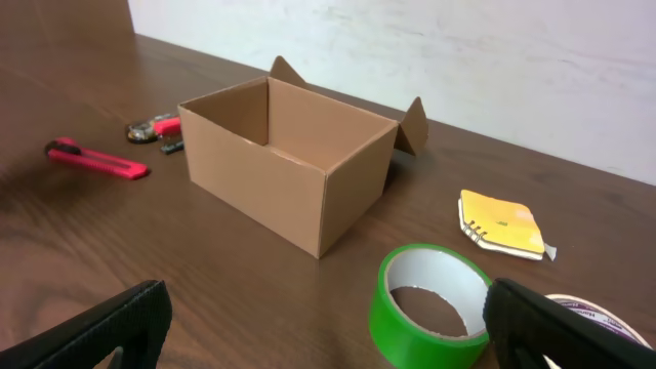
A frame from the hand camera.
Give the yellow spiral notebook's coordinates in the camera frame, in m, with axes x forward, y left, z up.

(0.355, -0.185, -0.042)

